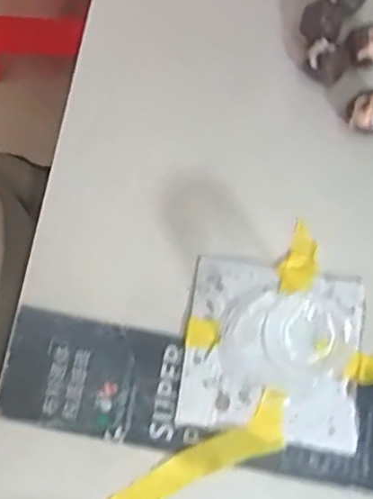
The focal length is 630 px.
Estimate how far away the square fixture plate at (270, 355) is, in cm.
32.9
